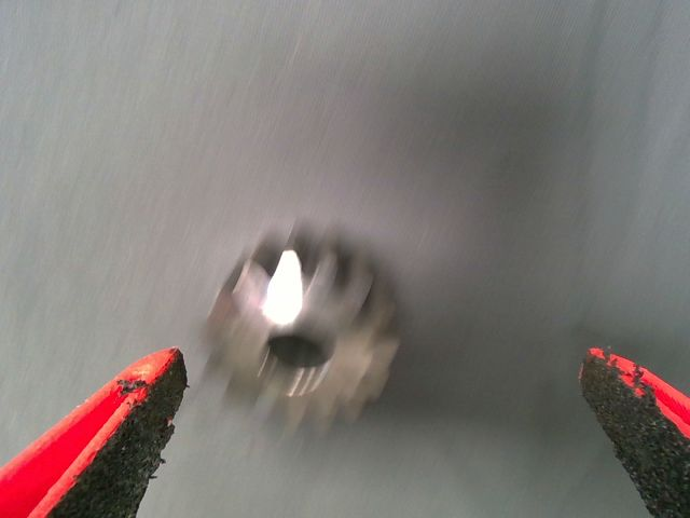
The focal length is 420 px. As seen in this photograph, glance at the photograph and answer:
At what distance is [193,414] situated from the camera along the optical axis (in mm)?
131

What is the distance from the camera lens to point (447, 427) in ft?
0.435

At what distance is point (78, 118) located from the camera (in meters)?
0.098

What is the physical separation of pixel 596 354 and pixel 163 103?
114mm

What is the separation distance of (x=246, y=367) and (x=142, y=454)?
0.087 ft

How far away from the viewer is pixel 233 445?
13.6 centimetres

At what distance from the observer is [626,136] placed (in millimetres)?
100

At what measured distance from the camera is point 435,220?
0.108 metres

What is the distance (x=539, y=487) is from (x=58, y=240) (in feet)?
0.553

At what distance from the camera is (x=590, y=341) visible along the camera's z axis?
12.0cm

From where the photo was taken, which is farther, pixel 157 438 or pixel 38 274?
pixel 38 274

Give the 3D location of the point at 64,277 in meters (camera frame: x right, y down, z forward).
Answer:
(-0.079, 0.007, 0.113)

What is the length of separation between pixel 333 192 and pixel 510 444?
0.330ft

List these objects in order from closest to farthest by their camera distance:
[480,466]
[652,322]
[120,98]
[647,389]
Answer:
[647,389] → [120,98] → [652,322] → [480,466]

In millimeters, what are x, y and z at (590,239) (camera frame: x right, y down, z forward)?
(63, -4, 109)

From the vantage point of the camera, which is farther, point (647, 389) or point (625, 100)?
point (625, 100)

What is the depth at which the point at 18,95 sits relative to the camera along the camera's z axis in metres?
0.097
